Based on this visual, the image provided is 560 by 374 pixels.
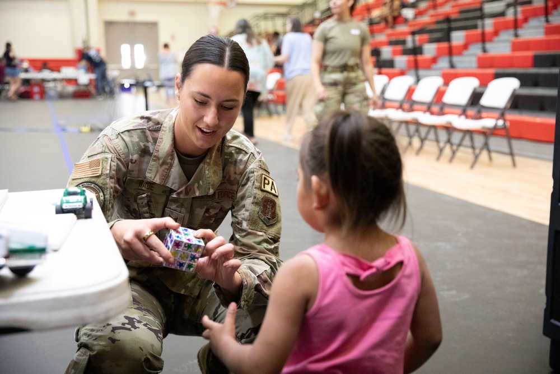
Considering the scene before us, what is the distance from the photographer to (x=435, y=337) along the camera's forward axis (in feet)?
3.70

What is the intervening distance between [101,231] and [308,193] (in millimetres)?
362

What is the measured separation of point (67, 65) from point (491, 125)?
1673 centimetres

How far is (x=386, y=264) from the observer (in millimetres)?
996

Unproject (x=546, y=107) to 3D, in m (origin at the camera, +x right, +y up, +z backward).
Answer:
(3.21, 0.95, -6.81)

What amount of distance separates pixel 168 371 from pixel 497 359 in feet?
3.91

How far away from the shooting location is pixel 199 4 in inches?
832

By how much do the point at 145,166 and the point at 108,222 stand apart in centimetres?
25

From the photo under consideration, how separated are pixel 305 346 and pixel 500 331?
158 centimetres

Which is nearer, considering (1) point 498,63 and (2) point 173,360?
(2) point 173,360

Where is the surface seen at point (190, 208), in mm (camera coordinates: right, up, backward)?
(-250, -60, -1582)

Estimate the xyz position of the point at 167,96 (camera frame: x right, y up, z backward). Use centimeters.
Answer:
(-274, 219, -1370)

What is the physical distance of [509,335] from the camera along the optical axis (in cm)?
227

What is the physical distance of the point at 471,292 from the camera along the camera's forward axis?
8.80ft

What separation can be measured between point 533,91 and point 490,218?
3.72m

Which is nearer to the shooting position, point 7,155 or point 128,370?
point 128,370

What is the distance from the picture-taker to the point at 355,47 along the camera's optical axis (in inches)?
187

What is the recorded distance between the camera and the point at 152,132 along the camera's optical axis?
1.56m

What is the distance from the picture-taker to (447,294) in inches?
105

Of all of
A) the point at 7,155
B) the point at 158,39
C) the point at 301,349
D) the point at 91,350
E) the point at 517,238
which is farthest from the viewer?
the point at 158,39

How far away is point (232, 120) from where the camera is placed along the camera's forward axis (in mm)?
1461

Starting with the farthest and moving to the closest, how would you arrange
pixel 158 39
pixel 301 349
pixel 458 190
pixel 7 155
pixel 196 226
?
1. pixel 158 39
2. pixel 7 155
3. pixel 458 190
4. pixel 196 226
5. pixel 301 349

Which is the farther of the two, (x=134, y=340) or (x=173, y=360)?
(x=173, y=360)
